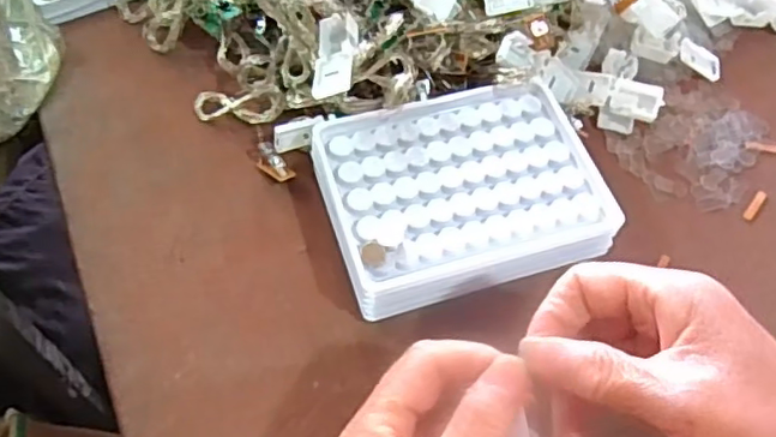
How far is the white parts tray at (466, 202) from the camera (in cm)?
35.8
